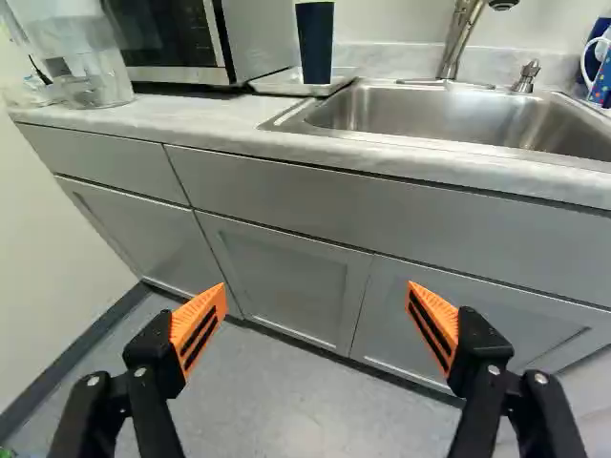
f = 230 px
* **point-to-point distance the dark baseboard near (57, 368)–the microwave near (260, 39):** 54.3 in
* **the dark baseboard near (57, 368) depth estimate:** 34.0 in
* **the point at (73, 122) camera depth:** 20.8 in
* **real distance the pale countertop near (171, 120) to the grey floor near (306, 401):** 36.8 in
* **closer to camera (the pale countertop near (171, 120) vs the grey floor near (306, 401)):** the pale countertop
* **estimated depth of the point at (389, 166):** 12.8 in
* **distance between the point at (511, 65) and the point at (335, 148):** 27.0 in
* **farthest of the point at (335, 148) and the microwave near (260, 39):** the microwave near (260, 39)
